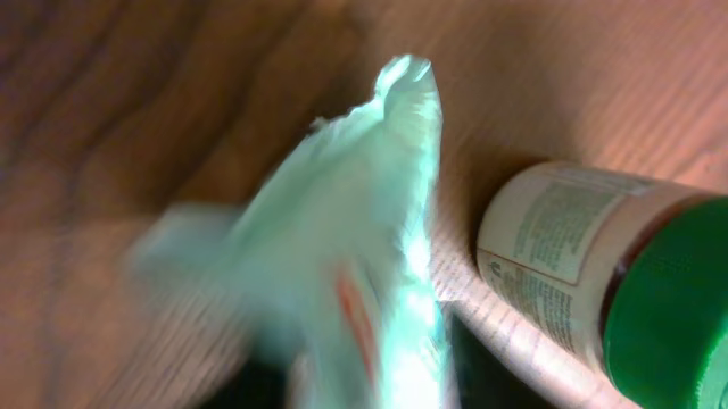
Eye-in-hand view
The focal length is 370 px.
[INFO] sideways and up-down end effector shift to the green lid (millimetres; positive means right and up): [77, 3]
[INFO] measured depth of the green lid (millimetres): 92
